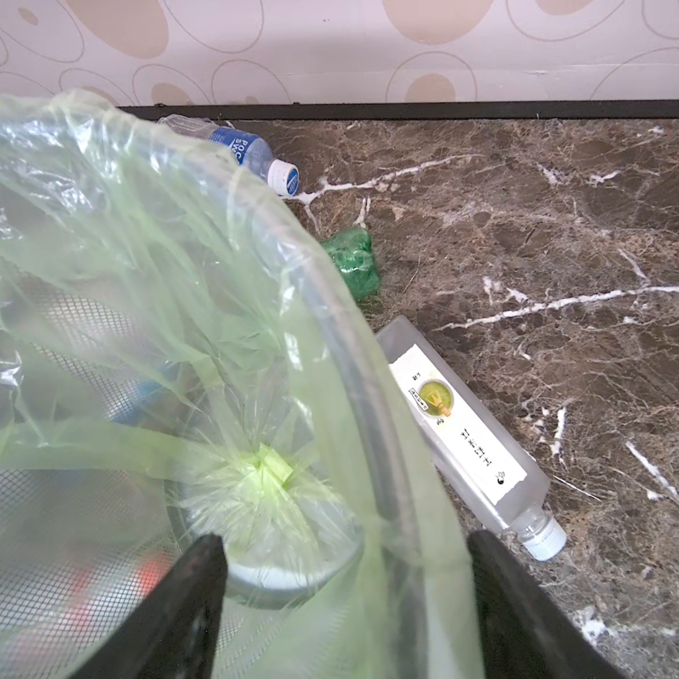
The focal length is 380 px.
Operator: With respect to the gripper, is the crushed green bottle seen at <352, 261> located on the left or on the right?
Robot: right
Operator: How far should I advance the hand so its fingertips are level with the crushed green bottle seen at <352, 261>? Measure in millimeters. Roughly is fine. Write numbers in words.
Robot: two hundred seventy-two millimetres
